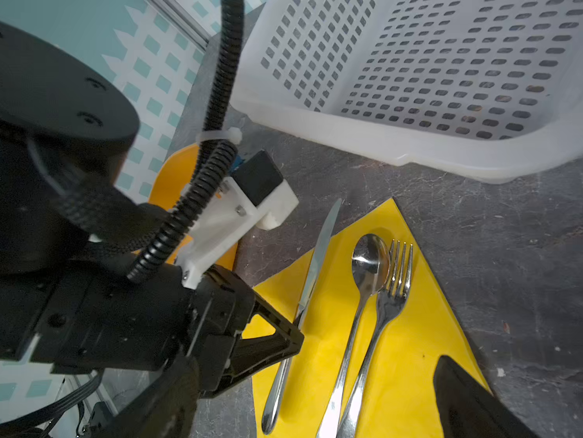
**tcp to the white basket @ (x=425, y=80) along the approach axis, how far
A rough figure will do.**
0.21 meters

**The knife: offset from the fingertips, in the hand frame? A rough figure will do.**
0.04 meters left; 0.15 meters down; 0.07 meters forward

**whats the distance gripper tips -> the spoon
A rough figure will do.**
0.13 meters

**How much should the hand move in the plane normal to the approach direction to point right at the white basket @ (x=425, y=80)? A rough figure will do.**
0.10 meters right; 0.09 meters up

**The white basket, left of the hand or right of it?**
Right

